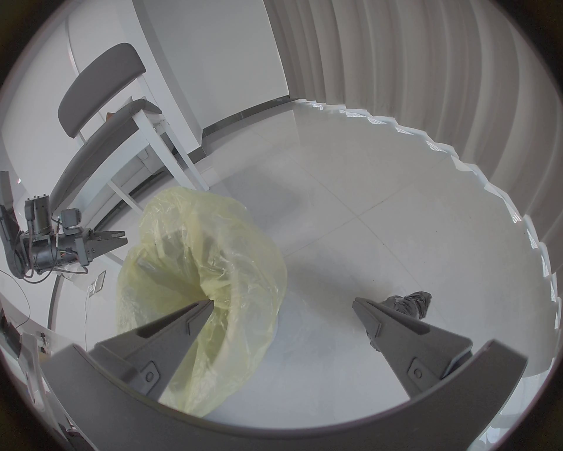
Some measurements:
| the spot at pixel <378, 181> camera depth | 18.9 inches |
| depth at the spot at pixel <386, 106> | 27.4 inches |
| the spot at pixel <290, 203> / the spot at pixel <359, 238> distance | 10.0 inches |
| the spot at pixel <359, 238> distance from viewpoint | 14.9 inches |
| point-to-point distance the spot at pixel <295, 101>–the spot at pixel <287, 203> | 71.1 inches |
| the spot at pixel <305, 354> / the spot at pixel <386, 106> distance | 50.7 inches |
| camera range to the spot at pixel <290, 203> | 20.4 inches |
| farther from lens, the spot at pixel <295, 101> or the spot at pixel <287, 203> | The spot at pixel <295, 101> |
